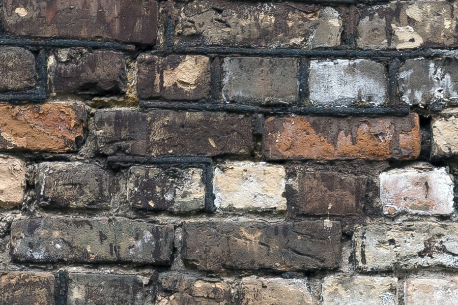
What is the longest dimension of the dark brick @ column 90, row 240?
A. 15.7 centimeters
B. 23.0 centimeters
B.
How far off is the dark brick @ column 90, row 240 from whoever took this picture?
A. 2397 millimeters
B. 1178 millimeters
B.
